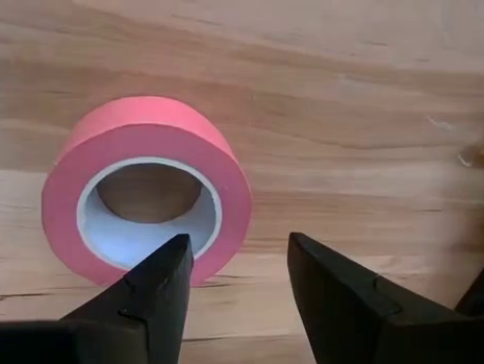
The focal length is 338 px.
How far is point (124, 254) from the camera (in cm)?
11.8
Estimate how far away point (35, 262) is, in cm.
13.1
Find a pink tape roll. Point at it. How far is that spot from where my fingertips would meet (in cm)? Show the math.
Where the fingertips would meet: at (244, 246), depth ≈ 10.9 cm
Pink tape roll: at (144, 186), depth ≈ 12.4 cm
Ahead = object depth - fingertip depth = 12.4 - 10.9 = 1.5 cm
Right of the fingertips ≈ -3.5 cm
Down from the fingertips ≈ -1.9 cm
Straight-line distance = √(ahead² + right² + down²) = √(1.5² + (-3.5)² + (-1.9)²) = 4.3 cm
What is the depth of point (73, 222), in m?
0.101
